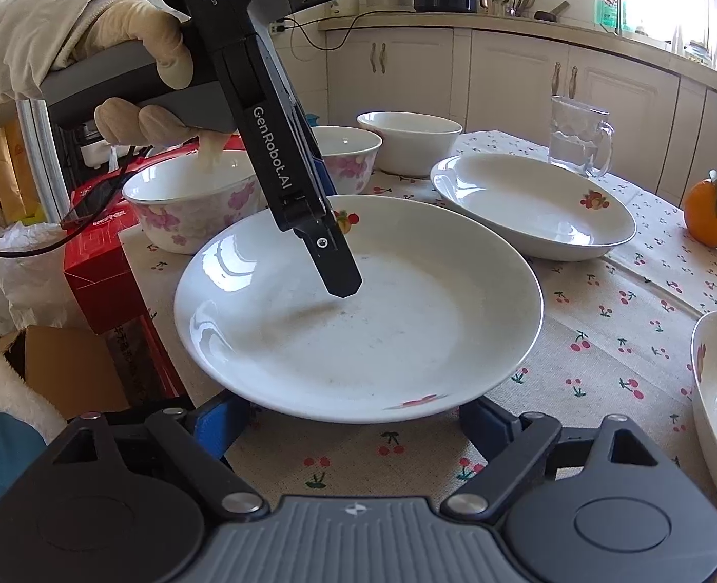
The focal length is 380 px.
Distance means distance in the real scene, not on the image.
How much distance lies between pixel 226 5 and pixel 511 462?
0.588 ft

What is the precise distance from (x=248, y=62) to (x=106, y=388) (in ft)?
1.752

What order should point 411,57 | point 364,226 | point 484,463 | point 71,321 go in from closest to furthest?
point 484,463 → point 364,226 → point 71,321 → point 411,57

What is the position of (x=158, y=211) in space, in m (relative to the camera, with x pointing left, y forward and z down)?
(0.126, 0.215, -0.051)

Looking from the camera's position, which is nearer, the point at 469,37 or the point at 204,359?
the point at 204,359

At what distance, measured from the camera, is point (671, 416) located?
0.468 feet

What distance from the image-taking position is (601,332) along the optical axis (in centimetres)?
19.8

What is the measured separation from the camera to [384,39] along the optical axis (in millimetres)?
1393

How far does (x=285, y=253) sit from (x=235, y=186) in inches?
2.56

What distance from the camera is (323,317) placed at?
0.177 m

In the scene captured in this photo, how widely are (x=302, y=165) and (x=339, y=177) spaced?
0.524ft

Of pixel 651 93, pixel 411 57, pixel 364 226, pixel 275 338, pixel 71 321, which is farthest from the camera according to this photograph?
pixel 411 57

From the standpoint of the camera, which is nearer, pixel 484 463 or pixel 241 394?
pixel 241 394

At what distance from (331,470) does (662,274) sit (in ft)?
1.013

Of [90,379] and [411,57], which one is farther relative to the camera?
[411,57]

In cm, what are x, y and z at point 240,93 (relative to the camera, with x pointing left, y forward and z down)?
(4.5, 12.9, -7.7)

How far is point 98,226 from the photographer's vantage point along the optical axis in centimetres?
37.4

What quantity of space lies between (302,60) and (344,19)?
0.970 feet

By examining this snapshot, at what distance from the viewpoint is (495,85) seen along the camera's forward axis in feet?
3.748

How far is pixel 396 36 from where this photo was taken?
52.55 inches

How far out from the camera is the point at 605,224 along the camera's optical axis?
28.3cm

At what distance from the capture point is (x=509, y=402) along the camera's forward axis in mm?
159

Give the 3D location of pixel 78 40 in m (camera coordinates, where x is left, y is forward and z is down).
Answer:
(0.157, 0.136, -0.144)
